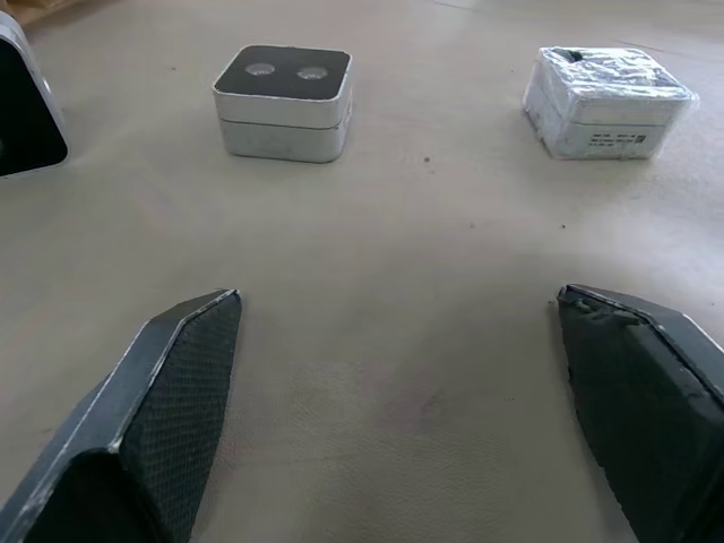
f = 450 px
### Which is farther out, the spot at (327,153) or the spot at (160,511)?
spot at (327,153)

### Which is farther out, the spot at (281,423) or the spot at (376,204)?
spot at (376,204)

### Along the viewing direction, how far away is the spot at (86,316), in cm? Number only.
10.3

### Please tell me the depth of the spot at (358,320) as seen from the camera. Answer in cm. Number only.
10.5

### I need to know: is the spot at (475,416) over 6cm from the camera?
yes

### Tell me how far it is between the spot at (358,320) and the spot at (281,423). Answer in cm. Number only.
2.9

